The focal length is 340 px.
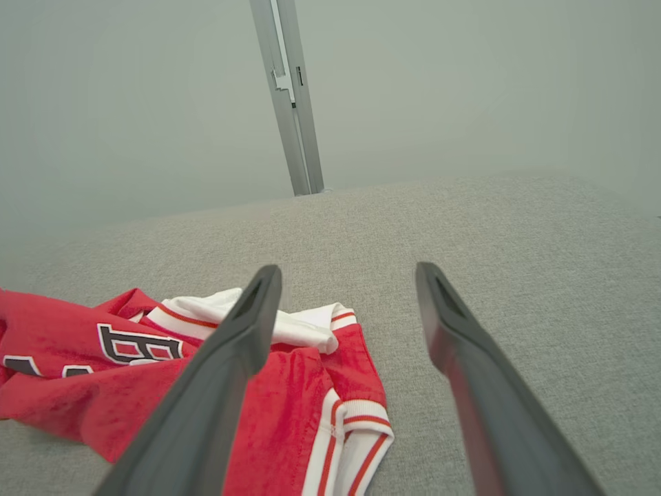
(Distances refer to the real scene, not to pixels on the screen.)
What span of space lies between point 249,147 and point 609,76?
0.768m

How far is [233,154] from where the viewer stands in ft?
2.459

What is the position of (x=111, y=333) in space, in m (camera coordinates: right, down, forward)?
(-0.154, 0.060, 0.236)

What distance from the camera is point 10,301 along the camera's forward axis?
0.263 metres

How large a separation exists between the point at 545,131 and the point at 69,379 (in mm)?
893

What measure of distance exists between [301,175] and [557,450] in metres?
0.766

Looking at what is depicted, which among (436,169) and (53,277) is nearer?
(53,277)

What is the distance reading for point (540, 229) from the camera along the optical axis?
1.136 ft

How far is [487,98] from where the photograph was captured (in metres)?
0.695

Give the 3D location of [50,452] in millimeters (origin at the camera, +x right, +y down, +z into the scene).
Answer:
(-183, 134, 214)

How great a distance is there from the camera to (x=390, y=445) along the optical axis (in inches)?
7.72

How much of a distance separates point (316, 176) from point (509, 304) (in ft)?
1.937

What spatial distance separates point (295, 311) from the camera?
0.932ft

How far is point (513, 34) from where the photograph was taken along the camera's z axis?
629 mm

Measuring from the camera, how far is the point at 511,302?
0.881 feet

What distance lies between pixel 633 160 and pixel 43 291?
3.724 ft

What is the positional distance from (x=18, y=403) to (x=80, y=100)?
2.313 ft

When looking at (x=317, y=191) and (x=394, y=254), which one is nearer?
(x=394, y=254)

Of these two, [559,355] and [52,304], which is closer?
[559,355]

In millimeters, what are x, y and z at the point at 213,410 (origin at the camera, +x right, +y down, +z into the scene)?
(-22, 31, 64)

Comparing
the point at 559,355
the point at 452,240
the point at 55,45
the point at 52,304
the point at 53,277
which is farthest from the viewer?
the point at 55,45

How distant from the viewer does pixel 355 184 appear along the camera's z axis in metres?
0.800

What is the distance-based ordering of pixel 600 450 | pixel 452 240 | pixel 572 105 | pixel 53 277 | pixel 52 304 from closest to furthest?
pixel 600 450 < pixel 52 304 < pixel 452 240 < pixel 53 277 < pixel 572 105
